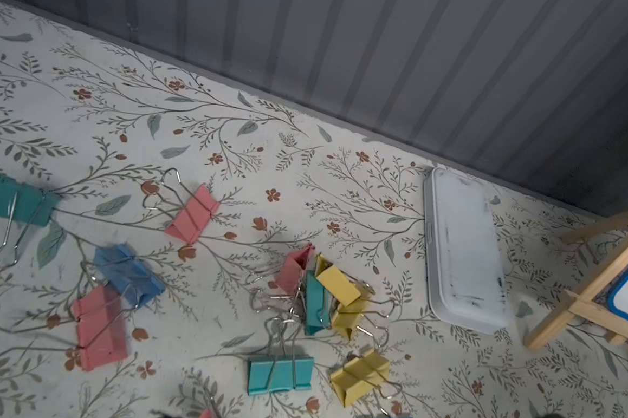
To stack the blue binder clip seen at (276, 375) on top of the pink clip seen at (96, 310), which way across the picture must the blue binder clip seen at (276, 375) be moved, left or right?
Answer: Left.
To set a cup at the far left of the pair in the image, next to which object should it go, the blue binder clip seen at (276, 375) or the pink clip seen at (96, 310)?
Answer: The pink clip.
